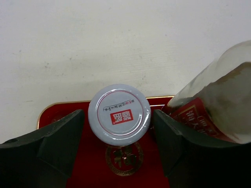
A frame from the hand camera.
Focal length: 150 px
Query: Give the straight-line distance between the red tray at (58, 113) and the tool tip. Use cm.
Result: 12.5
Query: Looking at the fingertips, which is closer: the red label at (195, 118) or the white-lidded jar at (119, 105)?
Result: white-lidded jar
